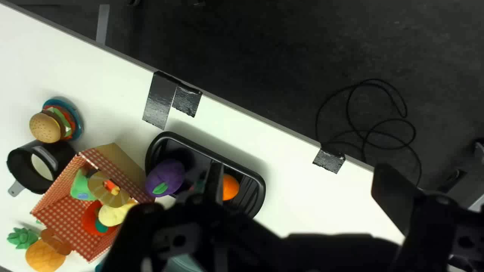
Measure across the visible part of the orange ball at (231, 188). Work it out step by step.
True span ~ 4.6 cm
Edge pixels: (231, 175), (231, 198)
Span in the image = 198 - 175 = 23 px
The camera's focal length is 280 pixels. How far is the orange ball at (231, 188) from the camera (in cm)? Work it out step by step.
Distance from the camera = focal length * true span / span in the image = 280 * 4.6 / 23 = 56.0 cm
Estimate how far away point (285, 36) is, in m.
1.189
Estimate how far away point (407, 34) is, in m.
1.084
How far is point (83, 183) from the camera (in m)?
0.574
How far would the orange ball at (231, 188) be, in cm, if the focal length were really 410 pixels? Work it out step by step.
Distance from the camera = focal length * true span / span in the image = 410 * 4.6 / 23 = 82.0 cm
